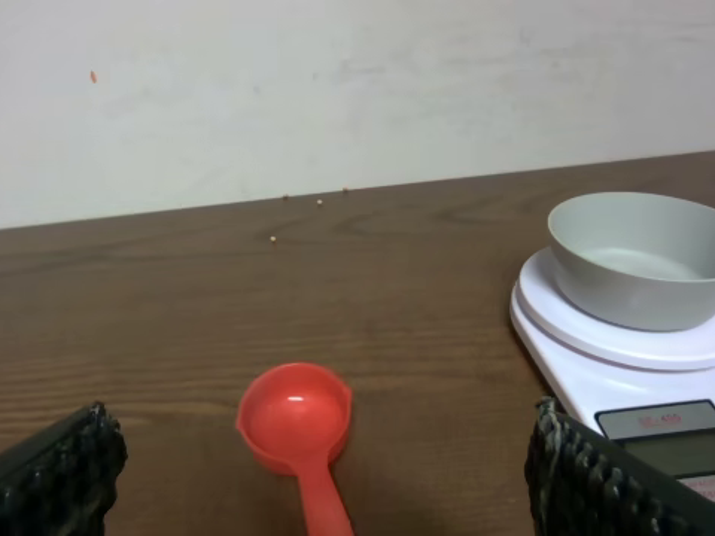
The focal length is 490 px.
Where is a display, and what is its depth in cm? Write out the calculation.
Position in the image: (690, 453)
Endpoints: (680, 436), (684, 474)
Size in pixels = sqrt((684 - 680)^2 + (474 - 436)^2) = 38 px
True size: about 2.0 cm
Distance from the camera = focal length * true size / size in pixels = 490 * 2.0 / 38 = 25.8 cm
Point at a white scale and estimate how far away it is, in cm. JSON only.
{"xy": [687, 393], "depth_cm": 26.9}
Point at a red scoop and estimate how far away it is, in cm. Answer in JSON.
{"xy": [292, 419], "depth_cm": 29.8}
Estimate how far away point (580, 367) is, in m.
0.291
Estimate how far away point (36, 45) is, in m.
0.508
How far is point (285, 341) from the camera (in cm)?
37.3
